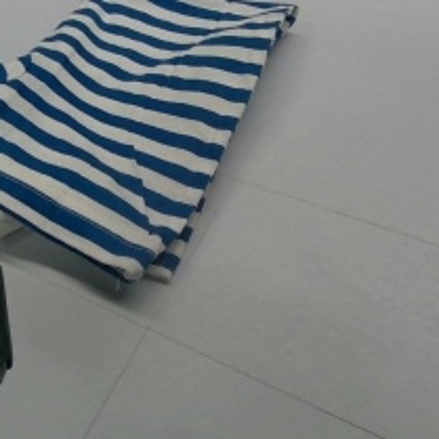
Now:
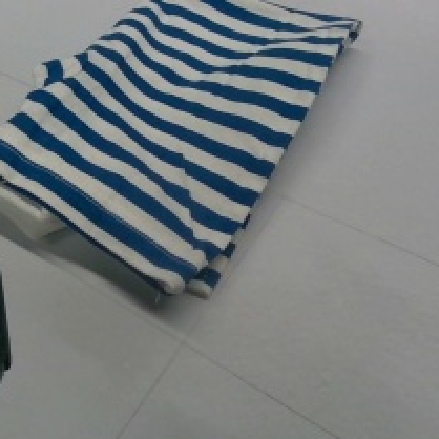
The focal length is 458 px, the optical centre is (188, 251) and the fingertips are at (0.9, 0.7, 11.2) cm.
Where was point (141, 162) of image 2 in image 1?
[92, 156]
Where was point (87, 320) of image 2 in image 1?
[50, 316]
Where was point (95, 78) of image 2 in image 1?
[39, 79]
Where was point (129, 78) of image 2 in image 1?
[74, 76]
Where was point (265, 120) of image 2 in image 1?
[211, 106]
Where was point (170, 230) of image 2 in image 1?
[126, 218]
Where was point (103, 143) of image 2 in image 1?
[52, 141]
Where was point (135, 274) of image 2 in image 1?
[93, 264]
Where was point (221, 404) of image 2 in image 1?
[190, 383]
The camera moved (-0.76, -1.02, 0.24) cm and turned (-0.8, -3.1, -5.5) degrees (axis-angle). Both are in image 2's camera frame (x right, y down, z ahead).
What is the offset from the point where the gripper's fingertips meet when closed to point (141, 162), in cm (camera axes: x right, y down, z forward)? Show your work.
In image 1: (92, 156)
Lens distortion: small
Corrected for the turn = (92, 156) rotated by (0.8, 3.1, 5.5) degrees = (127, 143)
Shift in y = 143 - 162 = -19 px
Pixels from centre = 143 - 251 = -108 px
Depth = (focal length × move down - pixels from centre × move ahead) / shift = (458 × (-1.02) - (-108) × 0.24) / (-19) = (-467.16 - (-25.92)) / (-19) = -441.24 / (-19) = 23.2 cm
Right of the camera = (x - centre x) × depth / focal length = (141 - 188) × 23.2 / 458 = -2.4 cm
Down from the camera = (y - centre y) × depth / focal length = (162 - 251) × 23.2 / 458 = -4.5 cm
Offset = (right, down, depth) - fingertips = (-2.4, -4.5, 23.2) - (0.9, 0.7, 11.2) = (-3.3, -5.2, 12.0) cm
Between the fingers? no
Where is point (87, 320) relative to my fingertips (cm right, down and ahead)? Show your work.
In image 1: (50, 316)
Lens distortion: small
Corrected for the turn = (50, 316) rotated by (0.8, 3.1, 5.5) degrees = (72, 296)
Shift in y = 296 - 320 = -24 px
Pixels from centre = 296 - 251 = 45 px
Depth = (focal length × move down - pixels from centre × move ahead) / shift = (458 × (-1.02) - 45 × 0.24) / (-24) = (-467.16 - 10.8) / (-24) = -477.96 / (-24) = 19.9 cm
Right of the camera = (x - centre x) × depth / focal length = (87 - 188) × 19.9 / 458 = -4.4 cm
Down from the camera = (y - centre y) × depth / focal length = (320 - 251) × 19.9 / 458 = 3.0 cm
Offset = (right, down, depth) - fingertips = (-4.4, 3.0, 19.9) - (0.9, 0.7, 11.2) = (-5.3, 2.3, 8.7) cm
Between the fingers? no
